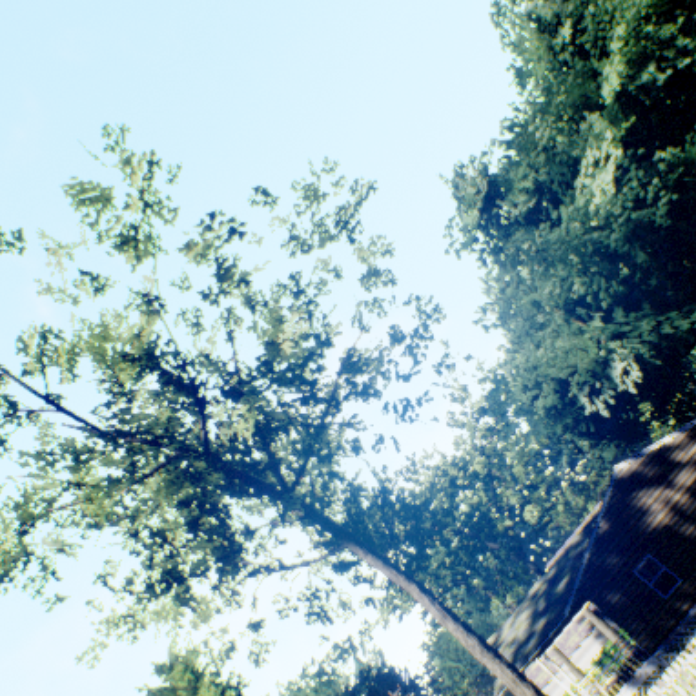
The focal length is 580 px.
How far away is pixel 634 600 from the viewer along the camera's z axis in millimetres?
21897

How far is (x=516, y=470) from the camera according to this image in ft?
138

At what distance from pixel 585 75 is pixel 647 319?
510 inches

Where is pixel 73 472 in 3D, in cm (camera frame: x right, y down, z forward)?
(-794, 373, 1764)

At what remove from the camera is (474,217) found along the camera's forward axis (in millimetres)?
40392

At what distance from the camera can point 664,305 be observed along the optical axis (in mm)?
30513

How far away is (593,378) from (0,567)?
91.3ft

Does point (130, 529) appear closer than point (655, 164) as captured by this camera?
Yes

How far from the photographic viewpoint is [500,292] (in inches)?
1415

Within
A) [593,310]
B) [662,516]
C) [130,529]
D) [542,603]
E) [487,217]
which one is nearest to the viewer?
[130,529]

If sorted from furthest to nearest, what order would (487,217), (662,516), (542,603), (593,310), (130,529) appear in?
(487,217) → (593,310) → (542,603) → (662,516) → (130,529)

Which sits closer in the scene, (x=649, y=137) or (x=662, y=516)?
(x=662, y=516)

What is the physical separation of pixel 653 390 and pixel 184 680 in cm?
2968

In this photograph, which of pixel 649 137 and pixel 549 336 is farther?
pixel 549 336

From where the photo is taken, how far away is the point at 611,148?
26.2 metres

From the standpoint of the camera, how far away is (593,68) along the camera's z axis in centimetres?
2936

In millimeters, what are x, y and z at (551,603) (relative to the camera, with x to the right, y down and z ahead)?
(9172, 11573, 24475)

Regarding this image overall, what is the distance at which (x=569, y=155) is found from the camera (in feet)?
114

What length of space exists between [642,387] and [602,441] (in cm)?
511

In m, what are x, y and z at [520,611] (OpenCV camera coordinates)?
(8.65, 13.25, 27.34)

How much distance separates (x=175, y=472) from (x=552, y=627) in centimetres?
1644

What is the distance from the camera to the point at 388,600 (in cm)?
4475

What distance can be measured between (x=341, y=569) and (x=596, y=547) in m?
10.9
